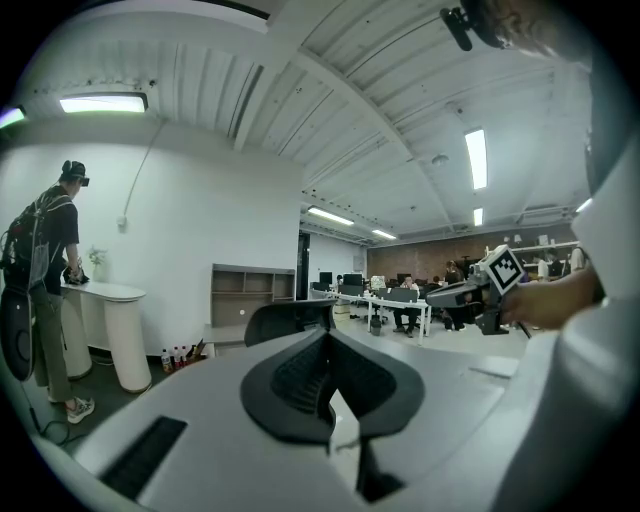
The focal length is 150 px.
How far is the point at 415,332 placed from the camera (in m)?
2.89

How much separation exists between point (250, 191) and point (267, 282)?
1126 mm

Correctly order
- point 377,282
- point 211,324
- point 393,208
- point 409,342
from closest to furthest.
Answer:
point 211,324 < point 409,342 < point 393,208 < point 377,282

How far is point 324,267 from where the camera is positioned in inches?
212.44

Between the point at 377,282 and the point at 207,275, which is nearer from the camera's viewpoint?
the point at 207,275

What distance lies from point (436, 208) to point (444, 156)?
7.818ft

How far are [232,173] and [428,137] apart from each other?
8.104ft

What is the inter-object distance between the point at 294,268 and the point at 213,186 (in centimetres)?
139.3

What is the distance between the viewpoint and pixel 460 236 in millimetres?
3975

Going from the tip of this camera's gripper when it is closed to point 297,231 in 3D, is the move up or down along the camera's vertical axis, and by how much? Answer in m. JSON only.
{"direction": "up", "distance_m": 0.388}

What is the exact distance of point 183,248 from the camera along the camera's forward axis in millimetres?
1201

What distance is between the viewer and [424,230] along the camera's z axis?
4382 millimetres

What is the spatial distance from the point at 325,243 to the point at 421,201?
3.43 metres

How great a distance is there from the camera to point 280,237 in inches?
74.05

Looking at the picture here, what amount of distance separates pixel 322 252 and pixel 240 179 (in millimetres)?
4035

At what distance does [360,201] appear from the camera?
132.17 inches

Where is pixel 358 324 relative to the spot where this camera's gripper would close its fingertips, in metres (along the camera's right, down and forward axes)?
(0.950, 1.734, 3.561)

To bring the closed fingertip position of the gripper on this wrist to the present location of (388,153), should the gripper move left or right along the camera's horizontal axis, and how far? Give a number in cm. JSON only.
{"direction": "right", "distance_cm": 95.5}

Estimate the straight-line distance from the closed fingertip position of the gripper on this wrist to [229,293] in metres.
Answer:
1.62

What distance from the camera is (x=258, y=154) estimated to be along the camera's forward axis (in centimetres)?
175.5

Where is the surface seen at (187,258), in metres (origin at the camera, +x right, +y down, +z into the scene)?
(-1.336, 0.027, 1.220)

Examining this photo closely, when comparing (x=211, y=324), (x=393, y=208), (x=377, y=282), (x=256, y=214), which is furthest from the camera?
(x=377, y=282)

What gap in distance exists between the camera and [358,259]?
6334 millimetres

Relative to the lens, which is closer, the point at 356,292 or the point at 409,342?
the point at 409,342

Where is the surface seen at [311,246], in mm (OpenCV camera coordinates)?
(-347, -321, 5186)

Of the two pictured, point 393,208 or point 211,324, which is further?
point 393,208

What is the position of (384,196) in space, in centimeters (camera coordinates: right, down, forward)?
(135.8, -128.3, 300.9)
